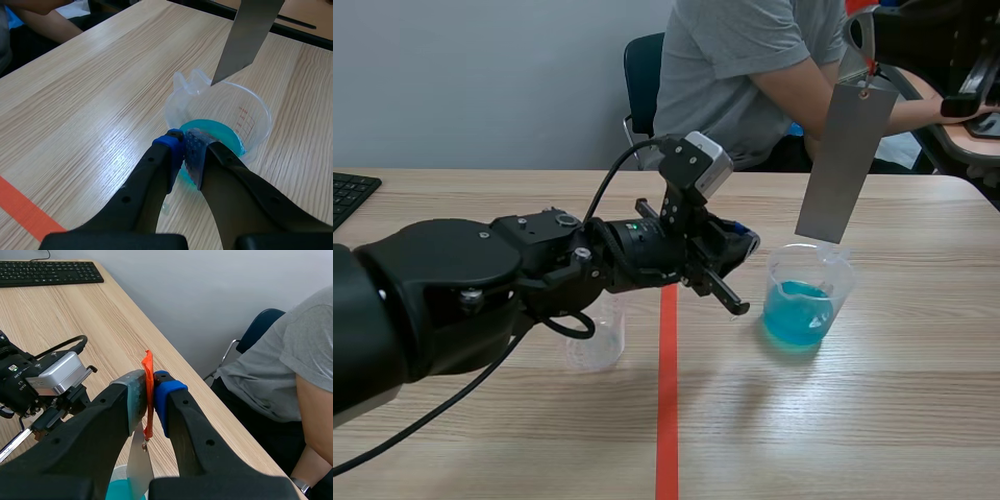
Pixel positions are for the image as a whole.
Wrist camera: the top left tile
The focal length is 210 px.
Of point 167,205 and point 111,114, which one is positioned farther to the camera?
point 111,114

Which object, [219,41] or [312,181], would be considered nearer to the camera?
[312,181]

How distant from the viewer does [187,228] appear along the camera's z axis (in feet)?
0.66

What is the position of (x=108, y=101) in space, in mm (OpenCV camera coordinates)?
(-89, -41, 302)

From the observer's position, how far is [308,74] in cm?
36.9

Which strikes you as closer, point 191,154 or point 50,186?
point 191,154

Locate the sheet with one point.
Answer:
(250, 36)

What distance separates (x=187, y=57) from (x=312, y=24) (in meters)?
0.35

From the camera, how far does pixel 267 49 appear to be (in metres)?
0.41

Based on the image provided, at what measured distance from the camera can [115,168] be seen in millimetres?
239

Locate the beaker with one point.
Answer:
(221, 112)

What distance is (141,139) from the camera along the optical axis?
26.4 cm

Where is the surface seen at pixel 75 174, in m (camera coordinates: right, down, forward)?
(-0.105, 0.051, 0.231)

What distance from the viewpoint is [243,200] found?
2.83 inches

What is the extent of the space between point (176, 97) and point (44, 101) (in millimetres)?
208

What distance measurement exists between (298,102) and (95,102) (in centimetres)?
31.4

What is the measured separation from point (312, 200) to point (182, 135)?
7.95 inches

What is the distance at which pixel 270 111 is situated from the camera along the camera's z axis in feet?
1.01

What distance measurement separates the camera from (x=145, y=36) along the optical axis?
0.42 meters
